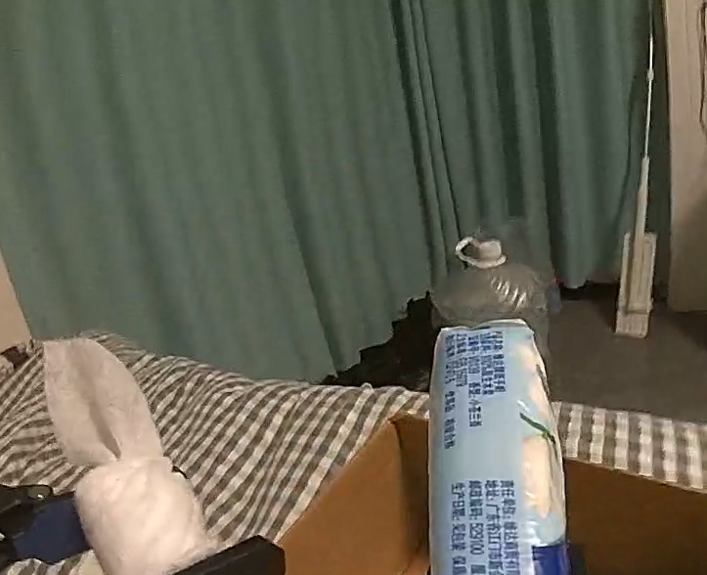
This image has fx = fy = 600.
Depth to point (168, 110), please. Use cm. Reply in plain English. Point (168, 110) sits 122.4 cm from the camera.
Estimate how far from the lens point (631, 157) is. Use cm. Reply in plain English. In camera coordinates, point (631, 157) has a depth of 184.3 cm.
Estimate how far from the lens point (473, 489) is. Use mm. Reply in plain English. From where the picture was taken, point (473, 489) is about 83 mm away.
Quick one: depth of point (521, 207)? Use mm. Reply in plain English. The range from the camera to point (521, 207) is 2111 mm.
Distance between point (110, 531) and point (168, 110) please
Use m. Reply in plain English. Straight-line distance, point (110, 531) to point (168, 110): 1.216 m.
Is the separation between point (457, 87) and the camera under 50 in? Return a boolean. false
